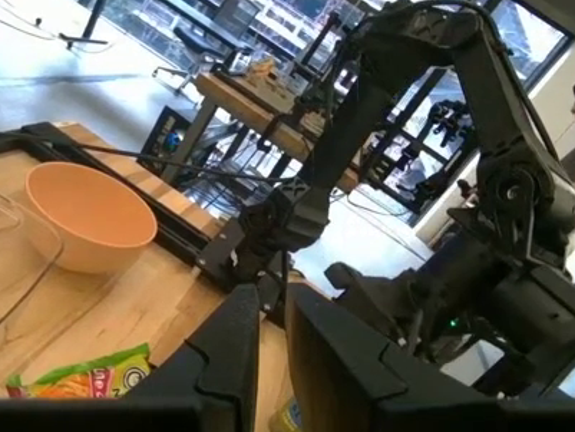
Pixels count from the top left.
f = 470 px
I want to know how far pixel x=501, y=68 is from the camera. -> Close to 459 millimetres.
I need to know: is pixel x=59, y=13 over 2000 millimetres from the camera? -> yes
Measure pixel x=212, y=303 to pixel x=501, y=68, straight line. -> Close to 417 millimetres.
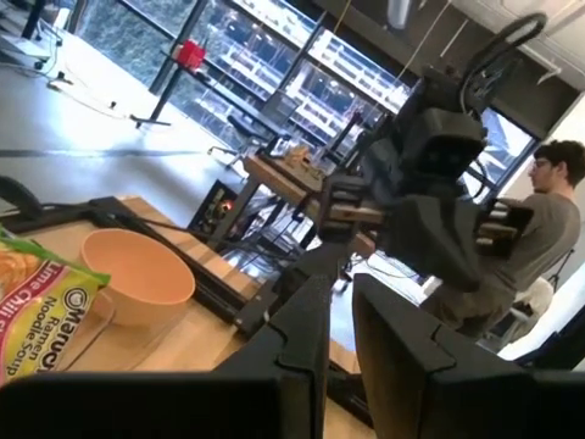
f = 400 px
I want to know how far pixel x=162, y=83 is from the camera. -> Close to 4587 millimetres.
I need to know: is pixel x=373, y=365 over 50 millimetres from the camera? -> yes
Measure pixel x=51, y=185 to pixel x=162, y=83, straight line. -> Close to 2614 millimetres.
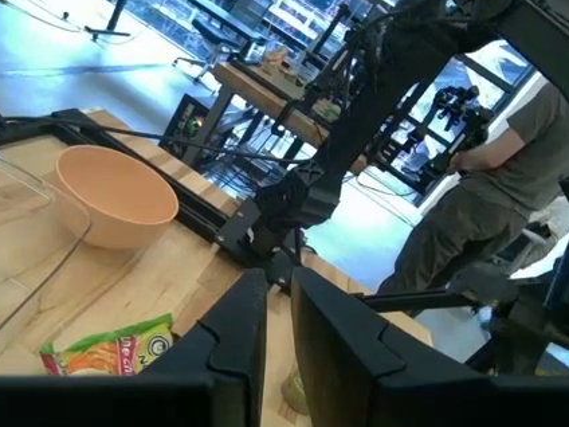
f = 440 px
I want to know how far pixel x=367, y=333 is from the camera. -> Close to 72 millimetres.
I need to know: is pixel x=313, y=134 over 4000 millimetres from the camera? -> no
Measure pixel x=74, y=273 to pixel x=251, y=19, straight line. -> Close to 4165 millimetres.
